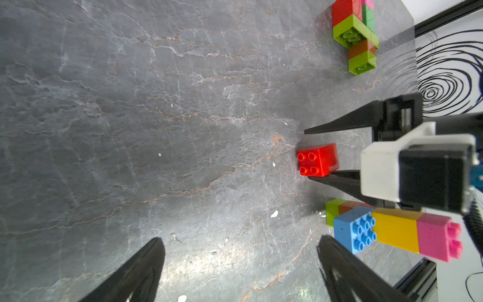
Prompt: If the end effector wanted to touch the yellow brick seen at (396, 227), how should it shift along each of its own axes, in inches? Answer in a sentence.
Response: The fingertips will meet the yellow brick seen at (396, 227) after a gripper-frame move of 6.6 inches right, 2.4 inches down and 2.6 inches forward.

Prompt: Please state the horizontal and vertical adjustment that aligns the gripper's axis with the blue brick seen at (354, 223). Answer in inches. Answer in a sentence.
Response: The alignment correction needed for the blue brick seen at (354, 223) in gripper coordinates is 4.8 inches right and 2.2 inches down.

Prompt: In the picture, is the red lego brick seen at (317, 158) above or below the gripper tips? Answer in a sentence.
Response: In the picture, the red lego brick seen at (317, 158) is above the gripper tips.

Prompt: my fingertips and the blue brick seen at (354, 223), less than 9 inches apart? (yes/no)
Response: Yes

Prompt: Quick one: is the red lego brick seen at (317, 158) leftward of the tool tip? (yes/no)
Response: No

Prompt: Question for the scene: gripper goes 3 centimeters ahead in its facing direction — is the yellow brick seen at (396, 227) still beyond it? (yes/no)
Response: Yes

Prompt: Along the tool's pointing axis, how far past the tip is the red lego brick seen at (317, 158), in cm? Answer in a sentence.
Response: The gripper's remaining advance to be level with the red lego brick seen at (317, 158) is 11.3 centimeters.

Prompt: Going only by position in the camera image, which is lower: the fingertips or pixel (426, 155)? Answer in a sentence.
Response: The fingertips are lower in the camera image.

